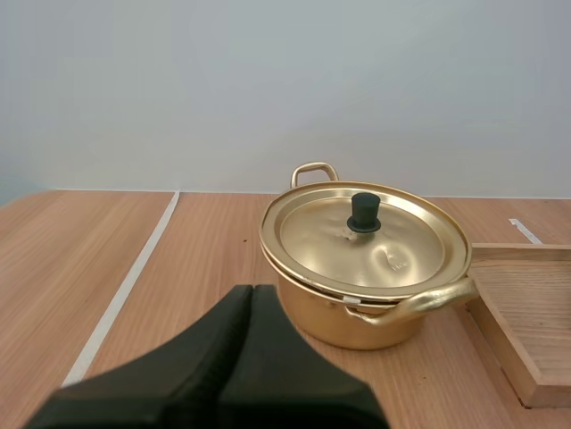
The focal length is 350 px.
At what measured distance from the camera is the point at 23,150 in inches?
18.16

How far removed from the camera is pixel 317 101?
43.0cm

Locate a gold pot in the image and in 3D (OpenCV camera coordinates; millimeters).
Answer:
(360, 278), at (47, 44, 239)

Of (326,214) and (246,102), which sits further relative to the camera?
(246,102)

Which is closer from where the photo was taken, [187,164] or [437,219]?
[437,219]

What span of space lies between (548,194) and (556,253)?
18.9 cm

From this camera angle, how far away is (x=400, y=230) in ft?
0.941

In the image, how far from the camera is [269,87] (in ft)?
1.380

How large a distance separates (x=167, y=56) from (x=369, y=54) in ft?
0.773

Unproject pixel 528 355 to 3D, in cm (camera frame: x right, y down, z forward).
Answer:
(16.6, 9.9, 24.1)

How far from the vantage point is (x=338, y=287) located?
8.88 inches

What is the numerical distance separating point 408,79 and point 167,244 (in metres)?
0.343

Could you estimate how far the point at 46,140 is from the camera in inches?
17.86

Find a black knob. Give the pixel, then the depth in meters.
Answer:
[362, 213], 0.271 meters

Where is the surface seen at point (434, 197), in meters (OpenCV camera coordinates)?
(0.207, -0.024, 0.500)

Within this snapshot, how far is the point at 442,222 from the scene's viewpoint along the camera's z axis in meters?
0.302

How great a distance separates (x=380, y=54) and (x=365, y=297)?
307 mm

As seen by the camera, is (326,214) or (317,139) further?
(317,139)

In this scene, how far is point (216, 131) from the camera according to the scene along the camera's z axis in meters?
0.450
